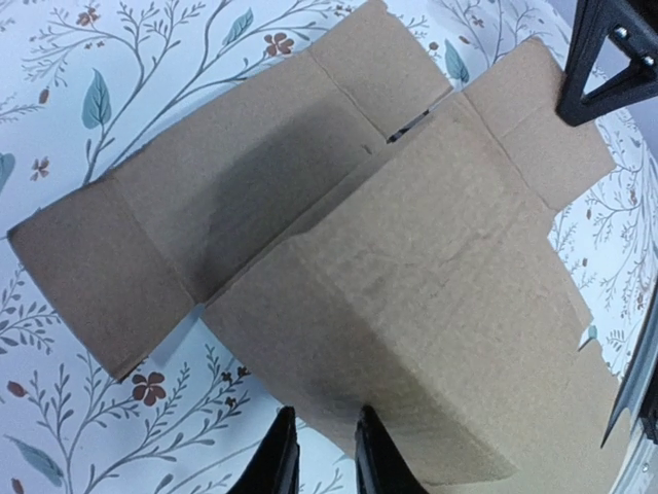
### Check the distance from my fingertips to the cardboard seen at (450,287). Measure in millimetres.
54 mm, roughly.

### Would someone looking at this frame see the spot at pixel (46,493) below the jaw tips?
Yes.

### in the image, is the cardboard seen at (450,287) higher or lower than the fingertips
The cardboard seen at (450,287) is higher in the image.

